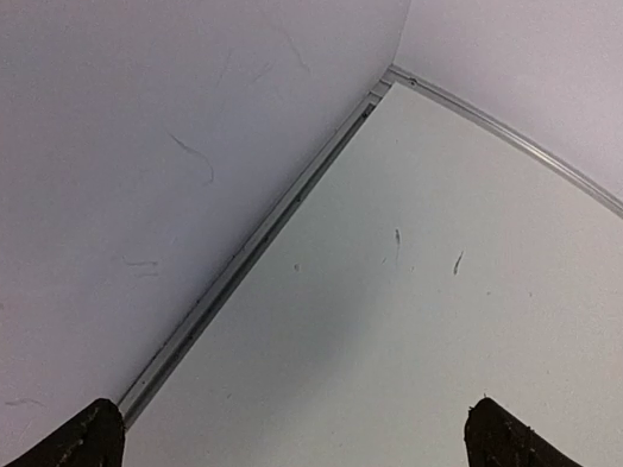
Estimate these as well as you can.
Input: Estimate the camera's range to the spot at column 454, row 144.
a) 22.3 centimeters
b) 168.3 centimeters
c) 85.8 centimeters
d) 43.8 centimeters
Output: d)
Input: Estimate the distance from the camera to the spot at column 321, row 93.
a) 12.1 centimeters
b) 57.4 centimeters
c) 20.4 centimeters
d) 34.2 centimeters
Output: d)
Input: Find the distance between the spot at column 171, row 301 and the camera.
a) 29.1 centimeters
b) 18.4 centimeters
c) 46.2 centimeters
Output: a)
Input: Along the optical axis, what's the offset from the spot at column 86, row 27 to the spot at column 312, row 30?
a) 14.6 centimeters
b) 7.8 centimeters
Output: a)
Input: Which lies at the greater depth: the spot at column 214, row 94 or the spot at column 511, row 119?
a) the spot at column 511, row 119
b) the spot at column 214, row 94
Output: a)
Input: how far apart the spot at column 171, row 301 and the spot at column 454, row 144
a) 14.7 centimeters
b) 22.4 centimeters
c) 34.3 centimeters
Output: c)
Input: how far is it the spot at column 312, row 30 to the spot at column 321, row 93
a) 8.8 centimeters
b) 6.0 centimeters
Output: a)
